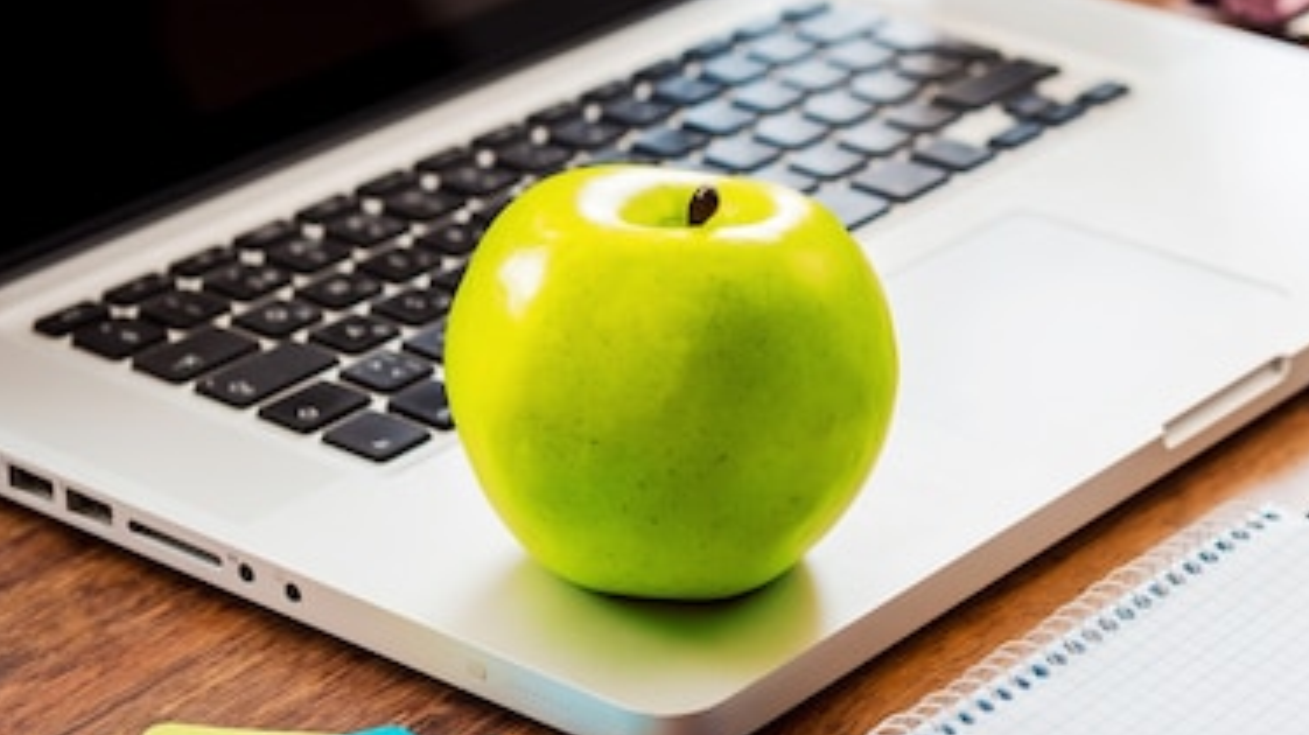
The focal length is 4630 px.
Question: Not the pixel distance, the real one: how far is the green apple at (670, 376) from the laptop keyboard at (414, 225)? Answer in millimeters.
Answer: Somewhere around 164 mm.

Question: In terms of distance to the camera, which is greater: the green apple or the laptop keyboard?
Answer: The laptop keyboard.

Question: what is distance of the spot at (439, 467) to the camera
Answer in millimeters.
Answer: It's about 880 mm away.

Question: What distance is there between the spot at (439, 467) and the spot at (946, 442)? Answer in millimeters.
Answer: Around 98 mm, point to point.

